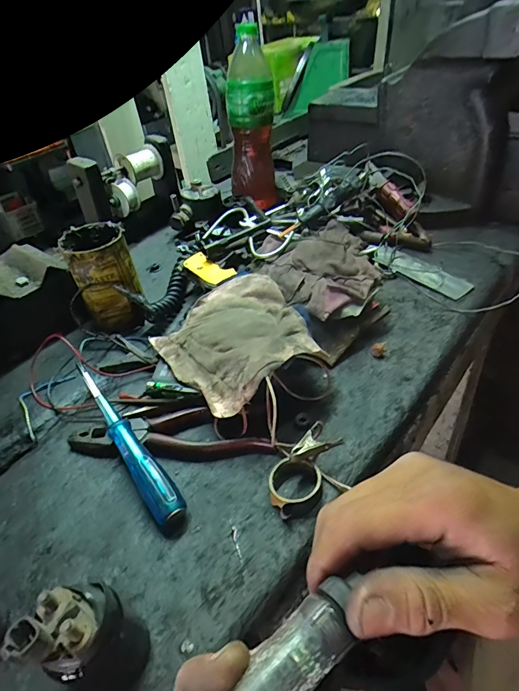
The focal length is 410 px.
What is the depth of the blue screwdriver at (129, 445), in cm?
38.3
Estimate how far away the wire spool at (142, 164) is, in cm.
66.1
